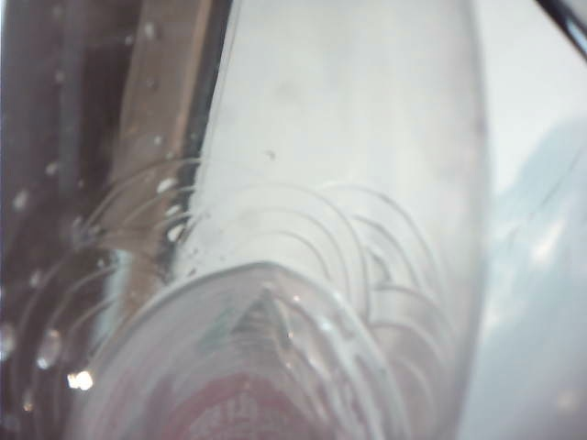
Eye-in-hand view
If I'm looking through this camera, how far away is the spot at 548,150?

I'd say 0.159 m.

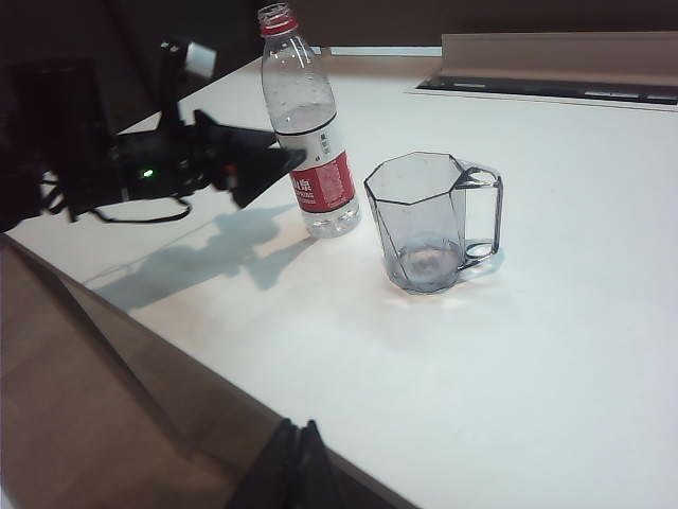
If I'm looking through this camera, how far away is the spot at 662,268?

I'd say 0.389 m.

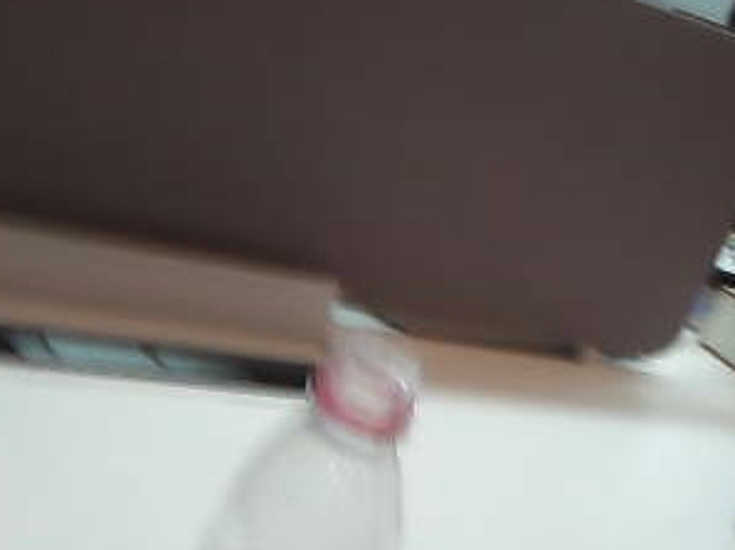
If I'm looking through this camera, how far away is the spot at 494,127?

I'd say 0.931 m.

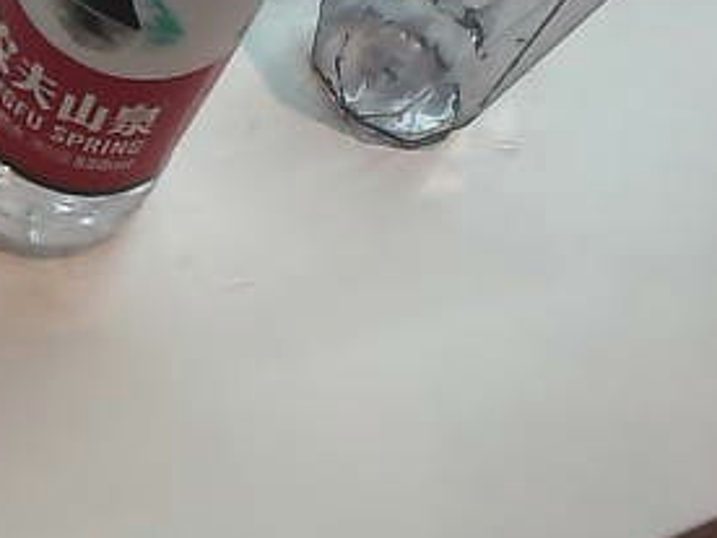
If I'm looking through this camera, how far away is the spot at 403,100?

I'd say 0.398 m.

